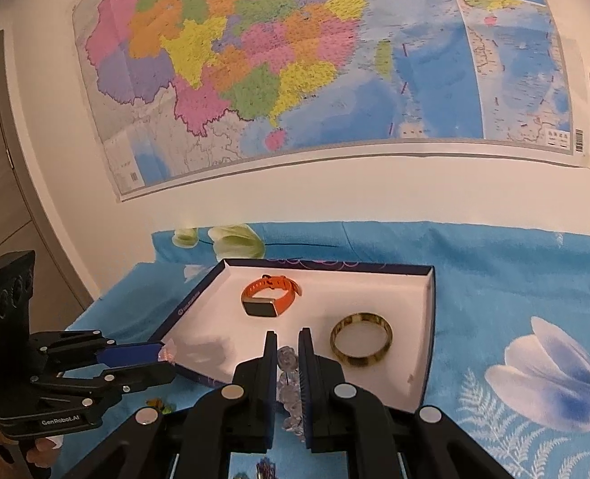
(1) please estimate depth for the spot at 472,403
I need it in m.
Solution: 0.159 metres.
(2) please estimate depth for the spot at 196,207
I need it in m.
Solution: 0.513 metres.
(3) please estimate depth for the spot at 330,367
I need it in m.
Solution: 0.088 metres.
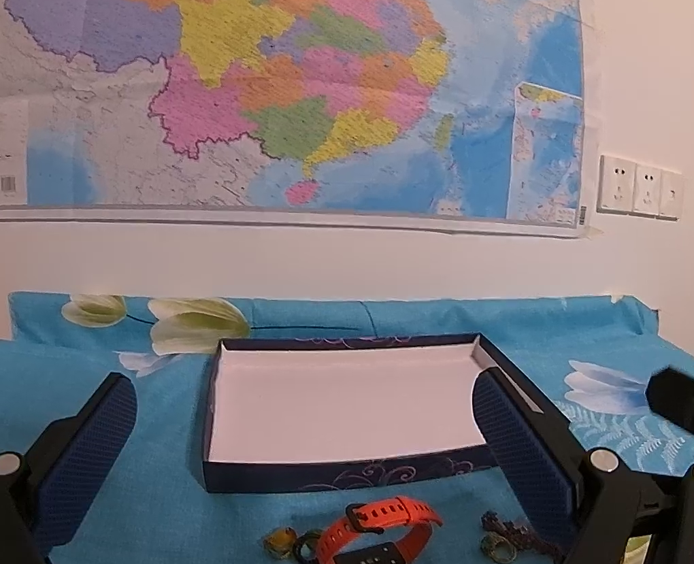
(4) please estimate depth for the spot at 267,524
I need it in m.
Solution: 0.235 metres.
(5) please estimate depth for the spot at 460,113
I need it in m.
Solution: 0.479 metres.
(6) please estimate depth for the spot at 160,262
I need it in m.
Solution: 0.465 metres.
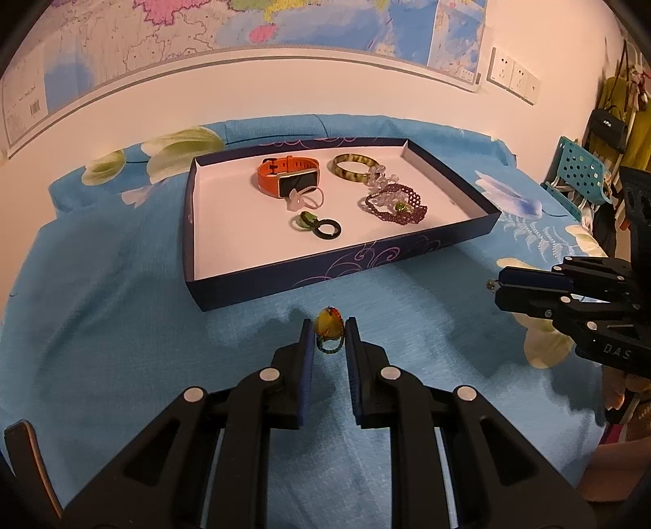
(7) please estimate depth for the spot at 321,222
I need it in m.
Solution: 0.212 metres.
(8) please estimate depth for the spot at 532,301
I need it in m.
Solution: 0.112 metres.
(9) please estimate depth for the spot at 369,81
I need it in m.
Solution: 0.315 metres.
